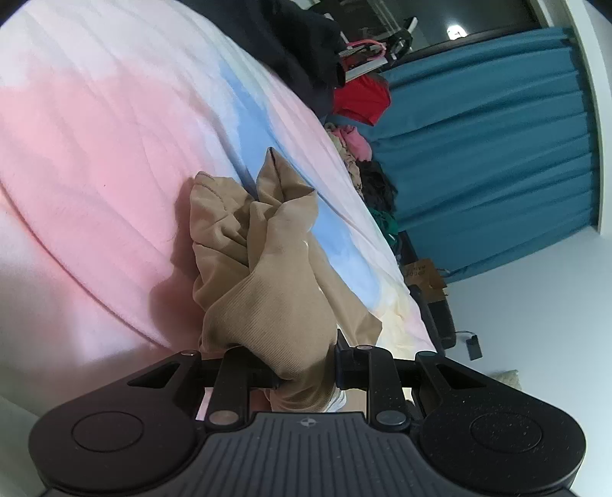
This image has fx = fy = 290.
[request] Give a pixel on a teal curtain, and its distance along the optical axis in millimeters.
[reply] x=497, y=134, 1365 mm
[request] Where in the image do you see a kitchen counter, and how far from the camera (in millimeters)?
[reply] I don't see any kitchen counter in this image.
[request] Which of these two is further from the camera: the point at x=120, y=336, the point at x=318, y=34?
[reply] The point at x=318, y=34 is the farther one.
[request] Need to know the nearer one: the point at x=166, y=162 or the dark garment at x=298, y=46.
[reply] Pretty sure it's the point at x=166, y=162.
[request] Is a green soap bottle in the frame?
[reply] no
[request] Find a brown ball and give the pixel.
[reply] I can't spot any brown ball.
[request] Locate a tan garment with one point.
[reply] x=264, y=275
